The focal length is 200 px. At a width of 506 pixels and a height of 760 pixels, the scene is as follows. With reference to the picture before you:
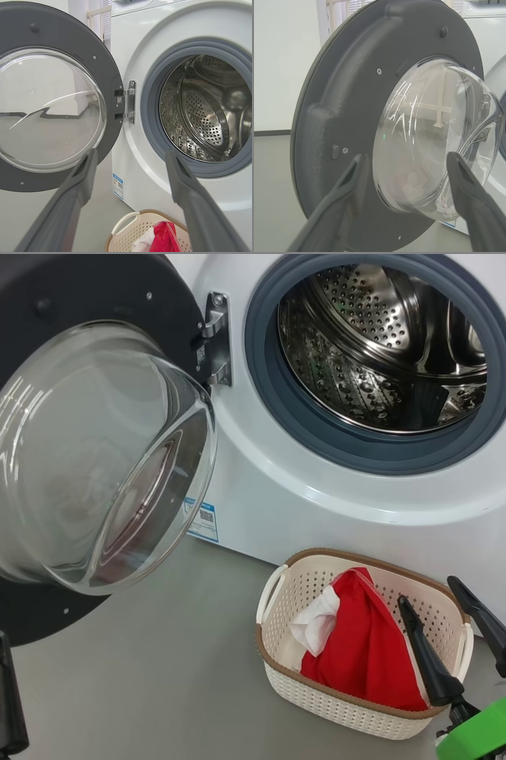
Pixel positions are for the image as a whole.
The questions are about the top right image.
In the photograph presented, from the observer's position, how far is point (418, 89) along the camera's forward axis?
0.924 feet

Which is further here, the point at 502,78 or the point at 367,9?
the point at 502,78

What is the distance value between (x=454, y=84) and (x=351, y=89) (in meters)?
0.168

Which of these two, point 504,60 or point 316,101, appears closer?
point 316,101

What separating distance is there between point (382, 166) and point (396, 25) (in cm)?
18.8

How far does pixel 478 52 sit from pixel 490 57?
0.338ft

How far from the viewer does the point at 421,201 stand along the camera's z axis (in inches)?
11.60

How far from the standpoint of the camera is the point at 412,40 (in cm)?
26.8

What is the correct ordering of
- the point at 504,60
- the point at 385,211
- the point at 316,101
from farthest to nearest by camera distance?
the point at 504,60 > the point at 385,211 > the point at 316,101

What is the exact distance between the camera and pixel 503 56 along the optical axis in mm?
451

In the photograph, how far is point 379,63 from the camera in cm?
24.5

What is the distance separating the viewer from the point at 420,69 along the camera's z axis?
289mm

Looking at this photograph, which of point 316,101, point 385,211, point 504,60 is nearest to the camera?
point 316,101

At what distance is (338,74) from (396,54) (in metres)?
0.079

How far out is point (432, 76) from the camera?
0.958 ft

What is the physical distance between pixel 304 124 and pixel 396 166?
135 millimetres

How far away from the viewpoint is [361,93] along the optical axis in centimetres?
24.0

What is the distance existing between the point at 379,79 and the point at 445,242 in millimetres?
674

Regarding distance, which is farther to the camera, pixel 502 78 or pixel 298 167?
pixel 502 78

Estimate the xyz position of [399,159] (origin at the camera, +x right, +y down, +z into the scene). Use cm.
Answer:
(2.9, 4.9, 28.7)

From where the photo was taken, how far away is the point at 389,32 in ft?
0.796

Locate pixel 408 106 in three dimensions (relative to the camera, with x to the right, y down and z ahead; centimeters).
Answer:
(4.1, -2.7, 27.7)

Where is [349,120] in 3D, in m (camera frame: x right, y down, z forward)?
(-0.034, -0.006, 0.239)
